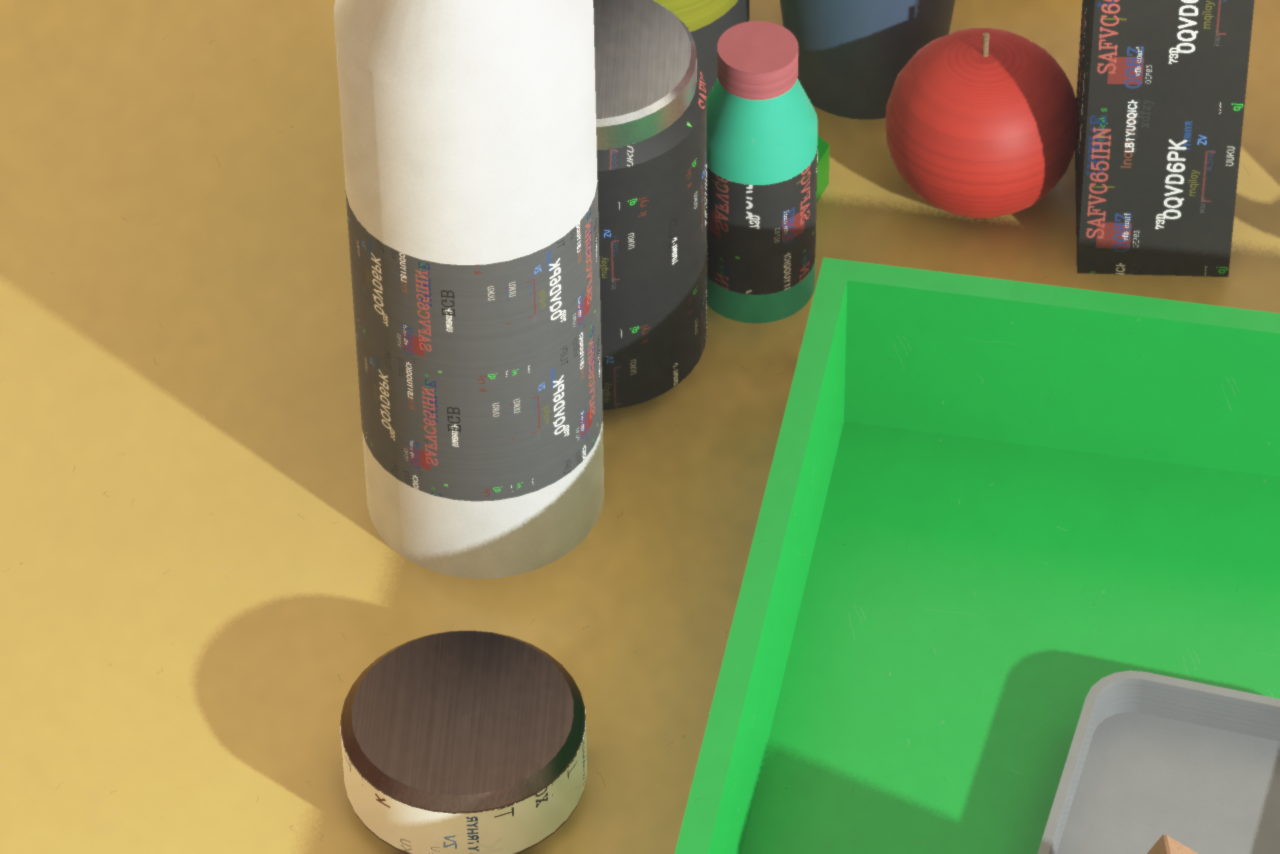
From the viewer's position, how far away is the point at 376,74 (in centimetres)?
171.0

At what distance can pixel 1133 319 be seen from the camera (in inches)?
72.96

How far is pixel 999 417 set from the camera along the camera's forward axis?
190.0 centimetres

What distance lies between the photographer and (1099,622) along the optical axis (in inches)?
72.52

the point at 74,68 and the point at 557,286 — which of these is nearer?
the point at 557,286

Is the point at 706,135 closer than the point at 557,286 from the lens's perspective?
No

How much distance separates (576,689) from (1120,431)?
24.6 cm

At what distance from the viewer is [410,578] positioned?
6.121ft

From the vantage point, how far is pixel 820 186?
6.585 ft

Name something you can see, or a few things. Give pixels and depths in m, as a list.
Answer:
- bottle (760,178): 1.909 m

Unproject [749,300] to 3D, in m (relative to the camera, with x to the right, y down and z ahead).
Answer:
(0.042, -0.048, 1.952)

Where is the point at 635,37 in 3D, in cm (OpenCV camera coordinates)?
(-0.2, -14.1, 185.7)

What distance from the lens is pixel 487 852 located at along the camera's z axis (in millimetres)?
1760

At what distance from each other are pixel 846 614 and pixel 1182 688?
0.426ft

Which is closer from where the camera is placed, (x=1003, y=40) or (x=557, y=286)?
(x=557, y=286)

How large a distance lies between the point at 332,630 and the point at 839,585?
0.184 m

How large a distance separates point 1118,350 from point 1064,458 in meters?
0.057

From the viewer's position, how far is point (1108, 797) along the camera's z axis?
5.834 feet
